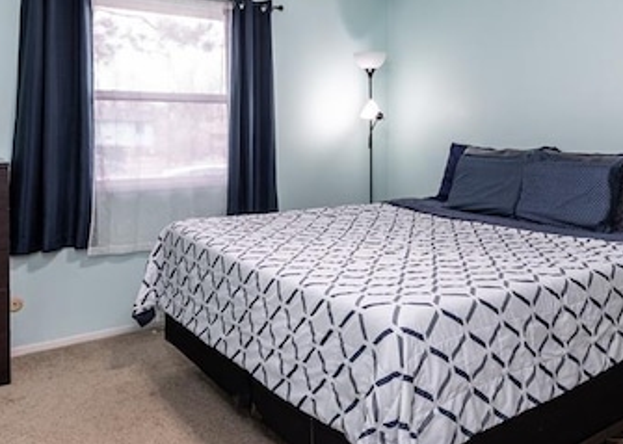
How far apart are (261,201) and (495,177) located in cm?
165

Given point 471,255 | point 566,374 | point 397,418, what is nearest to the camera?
point 397,418

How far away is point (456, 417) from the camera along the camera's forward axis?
1614mm

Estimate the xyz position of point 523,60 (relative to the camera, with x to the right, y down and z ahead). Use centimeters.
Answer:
(142, -108, 378)

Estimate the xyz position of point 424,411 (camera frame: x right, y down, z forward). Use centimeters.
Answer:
(30, 49, 157)

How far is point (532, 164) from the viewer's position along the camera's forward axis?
325 cm

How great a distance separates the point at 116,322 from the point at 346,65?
2.53 m

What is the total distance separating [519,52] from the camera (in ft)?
12.5

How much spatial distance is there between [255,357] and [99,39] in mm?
2388

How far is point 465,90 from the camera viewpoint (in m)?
4.22

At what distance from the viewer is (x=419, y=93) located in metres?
4.63

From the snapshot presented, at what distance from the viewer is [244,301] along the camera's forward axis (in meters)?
2.26

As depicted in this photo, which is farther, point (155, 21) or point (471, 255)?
point (155, 21)

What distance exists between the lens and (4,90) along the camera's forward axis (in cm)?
341

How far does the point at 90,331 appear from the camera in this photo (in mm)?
3783

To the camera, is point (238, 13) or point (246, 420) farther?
point (238, 13)

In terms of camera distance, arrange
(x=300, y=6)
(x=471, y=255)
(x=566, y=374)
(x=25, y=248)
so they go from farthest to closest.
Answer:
(x=300, y=6) > (x=25, y=248) > (x=471, y=255) > (x=566, y=374)

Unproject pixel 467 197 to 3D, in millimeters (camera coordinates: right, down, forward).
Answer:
(947, -149, 3496)

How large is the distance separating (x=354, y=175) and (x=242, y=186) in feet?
3.65

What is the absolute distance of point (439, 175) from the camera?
14.9 ft

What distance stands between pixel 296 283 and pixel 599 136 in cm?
235

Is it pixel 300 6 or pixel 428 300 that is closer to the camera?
pixel 428 300

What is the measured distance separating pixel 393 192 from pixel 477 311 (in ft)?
11.1
